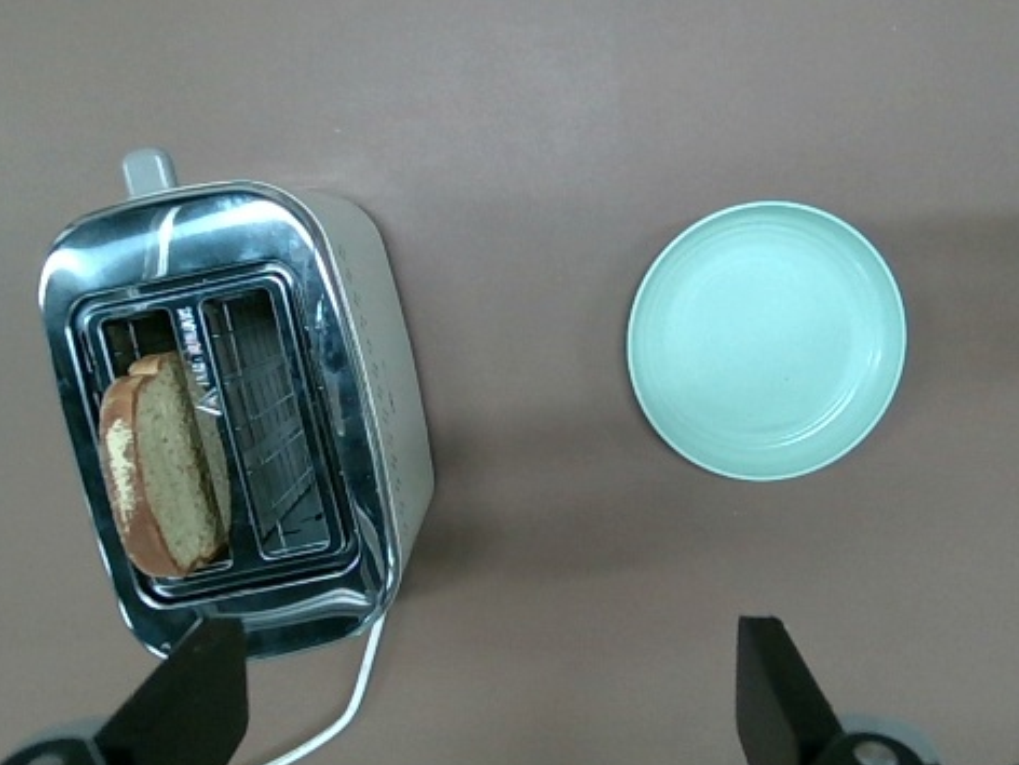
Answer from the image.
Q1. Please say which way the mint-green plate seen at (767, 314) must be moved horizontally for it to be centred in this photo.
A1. left

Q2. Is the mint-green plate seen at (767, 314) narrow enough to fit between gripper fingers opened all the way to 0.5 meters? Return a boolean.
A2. true

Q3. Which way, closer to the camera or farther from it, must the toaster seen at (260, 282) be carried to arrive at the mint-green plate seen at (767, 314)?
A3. farther

